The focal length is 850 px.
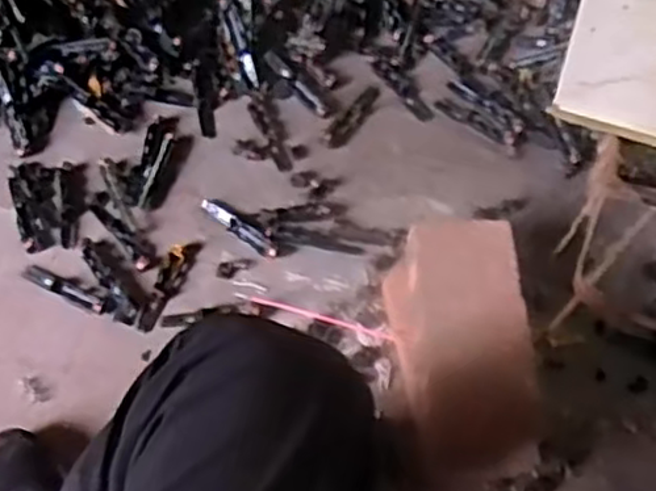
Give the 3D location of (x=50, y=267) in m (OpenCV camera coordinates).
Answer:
(-0.288, 0.022, 0.867)

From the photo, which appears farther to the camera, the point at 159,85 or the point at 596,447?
the point at 159,85

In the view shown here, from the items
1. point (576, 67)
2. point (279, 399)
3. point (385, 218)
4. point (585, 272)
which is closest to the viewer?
point (279, 399)

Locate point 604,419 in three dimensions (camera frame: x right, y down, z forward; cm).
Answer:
(27.0, 17.2, 85.5)

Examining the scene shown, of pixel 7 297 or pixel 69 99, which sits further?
pixel 69 99

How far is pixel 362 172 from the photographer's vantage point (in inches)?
37.80

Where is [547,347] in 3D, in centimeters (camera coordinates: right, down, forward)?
(21.7, 10.2, 86.7)

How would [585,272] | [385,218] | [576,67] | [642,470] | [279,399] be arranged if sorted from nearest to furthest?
1. [279,399]
2. [576,67]
3. [585,272]
4. [642,470]
5. [385,218]

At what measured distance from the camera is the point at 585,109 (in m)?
0.478

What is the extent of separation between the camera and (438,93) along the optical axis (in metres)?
1.004

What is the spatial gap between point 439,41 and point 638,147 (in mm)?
578

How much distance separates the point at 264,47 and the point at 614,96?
0.579 metres

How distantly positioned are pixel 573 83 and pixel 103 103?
1.971 ft

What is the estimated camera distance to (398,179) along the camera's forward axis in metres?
0.960

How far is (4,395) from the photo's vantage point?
0.809 m

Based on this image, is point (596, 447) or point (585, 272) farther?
point (596, 447)

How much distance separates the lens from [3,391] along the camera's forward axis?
0.811 meters

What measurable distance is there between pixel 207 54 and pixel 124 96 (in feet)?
0.347

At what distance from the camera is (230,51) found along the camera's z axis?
0.983 meters

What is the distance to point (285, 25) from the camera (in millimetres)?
992

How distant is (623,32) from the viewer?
50.5cm

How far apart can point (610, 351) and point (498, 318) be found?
0.532 feet

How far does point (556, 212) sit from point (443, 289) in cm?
20.9
